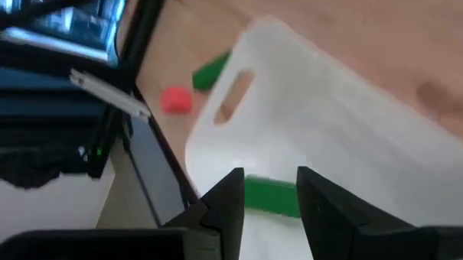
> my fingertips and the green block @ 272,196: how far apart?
The gap is 11.9 centimetres.
